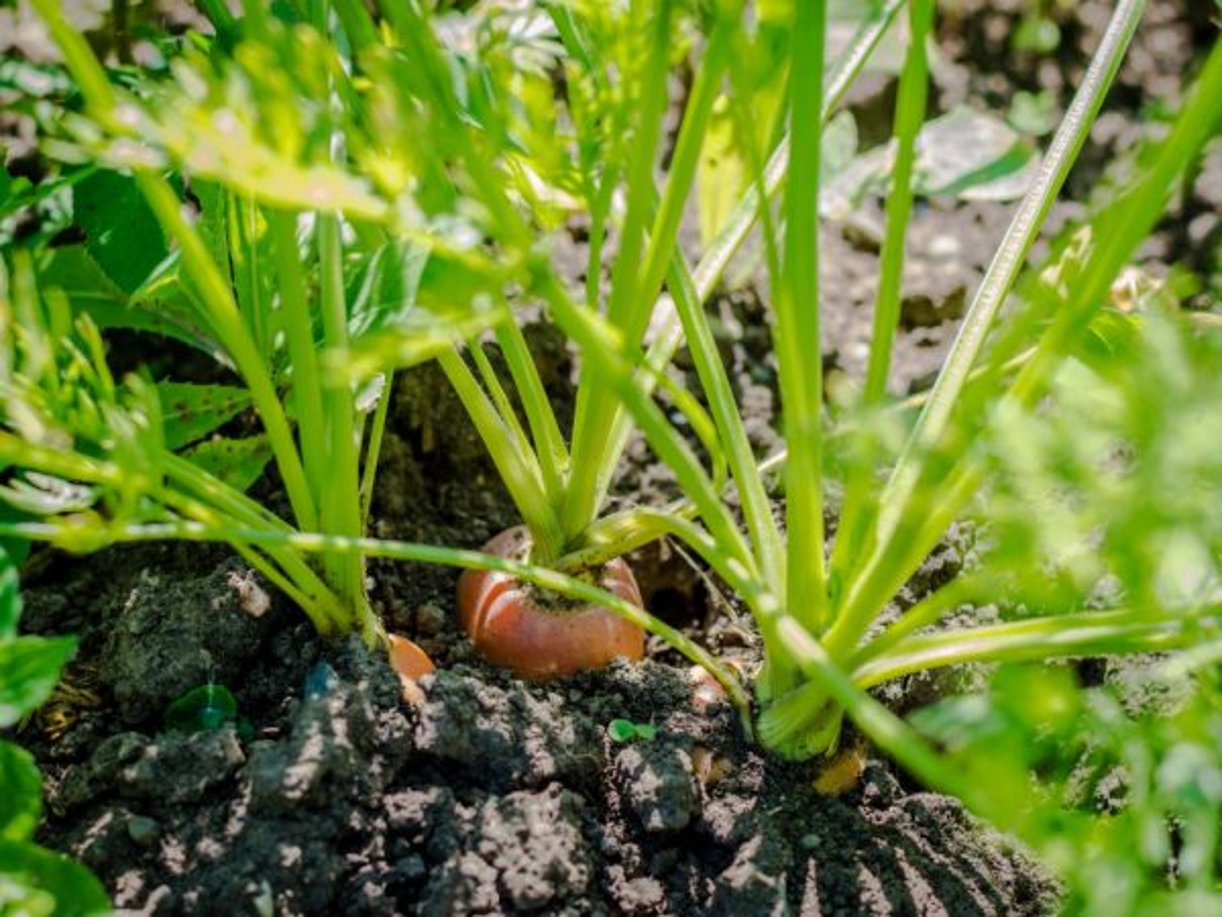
The sunlit leaf at [119, 229] lies at roughly 48.2 centimeters from the camera.
The broad green leaf at [117, 304] appears at a camera distance of 49.7 centimeters.
A string stretched from the point at [225, 687] to the sunlit leaf at [119, 229] would measure 11.3 centimeters.
The broad green leaf at [117, 304] and the carrot at [540, 624] sit about 13.0 centimeters from each other.
Along the camera's viewing axis, the carrot at [540, 624] is 47.9 centimeters out.
Comparing the point at [225, 687] with the point at [1137, 530], the nearer to the camera is the point at [1137, 530].
The Euclidean distance from the point at [675, 585] to the point at [86, 282] measures 17.2 centimeters.
